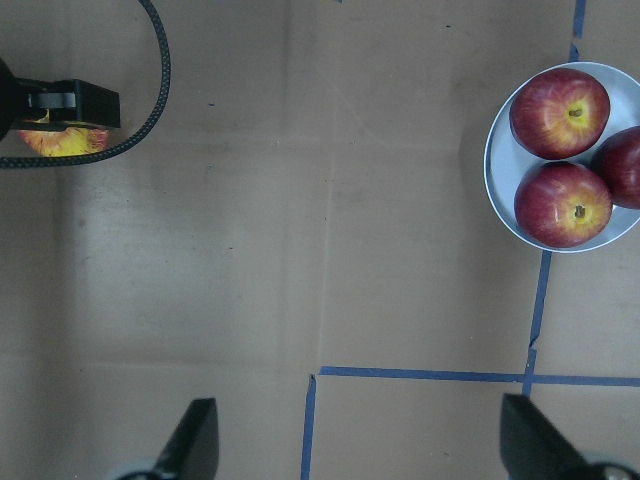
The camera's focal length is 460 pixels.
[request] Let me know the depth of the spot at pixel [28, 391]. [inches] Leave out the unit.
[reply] 19.1
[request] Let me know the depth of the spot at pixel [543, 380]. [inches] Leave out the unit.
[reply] 20.0
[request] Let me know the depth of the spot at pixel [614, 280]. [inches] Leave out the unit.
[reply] 19.3
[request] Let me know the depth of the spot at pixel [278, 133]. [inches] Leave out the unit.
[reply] 17.8
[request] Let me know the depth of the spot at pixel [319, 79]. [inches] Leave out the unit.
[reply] 17.5
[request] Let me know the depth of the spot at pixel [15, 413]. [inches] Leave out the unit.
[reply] 19.2
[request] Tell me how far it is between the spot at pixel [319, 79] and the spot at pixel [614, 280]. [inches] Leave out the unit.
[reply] 14.7
